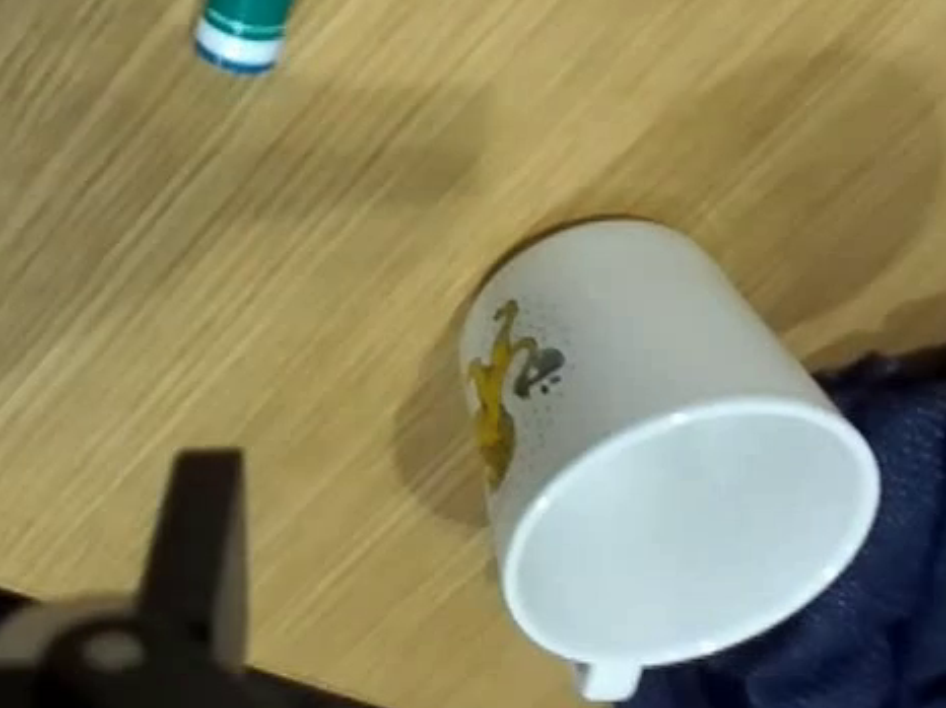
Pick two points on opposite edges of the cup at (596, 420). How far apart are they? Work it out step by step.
Real size ≈ 11.3 cm
Edges: (484, 287), (769, 625)
Size in the image = sqrt((769 - 484)^2 + (625 - 287)^2) = 442 px
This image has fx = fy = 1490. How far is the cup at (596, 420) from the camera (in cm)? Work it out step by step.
Depth = focal length * real size / size in the image = 1490 * 11.3 / 442 = 38.1 cm
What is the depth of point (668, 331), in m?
0.349
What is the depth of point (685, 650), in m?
0.381
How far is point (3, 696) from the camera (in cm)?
11.6
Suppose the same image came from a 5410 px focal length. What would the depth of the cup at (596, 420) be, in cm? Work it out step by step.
Depth = focal length * real size / size in the image = 5410 * 11.3 / 442 = 138.3 cm
